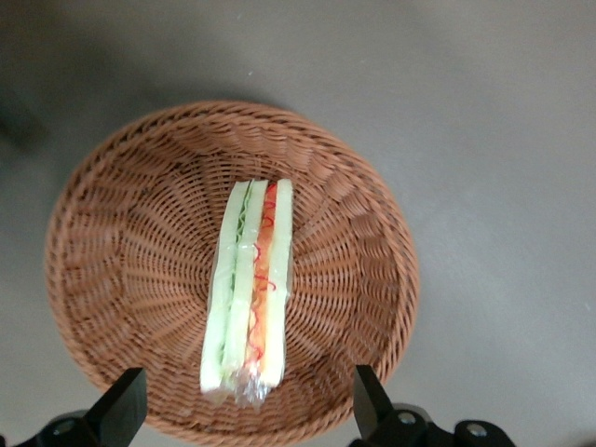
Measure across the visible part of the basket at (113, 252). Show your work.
Actual span ~ 28.6 cm
Edges: (46, 274), (418, 274)
Span in pixels = 418 - 46 = 372 px
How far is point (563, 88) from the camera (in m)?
0.290
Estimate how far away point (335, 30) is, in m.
0.282
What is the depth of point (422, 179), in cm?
30.9
